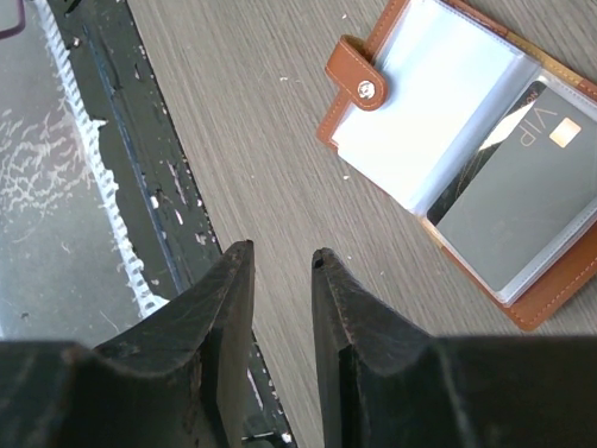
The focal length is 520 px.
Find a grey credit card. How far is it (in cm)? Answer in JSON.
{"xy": [540, 181], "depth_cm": 22.7}
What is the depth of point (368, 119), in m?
0.279
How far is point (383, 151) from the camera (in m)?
0.277
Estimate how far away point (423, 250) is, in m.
0.286
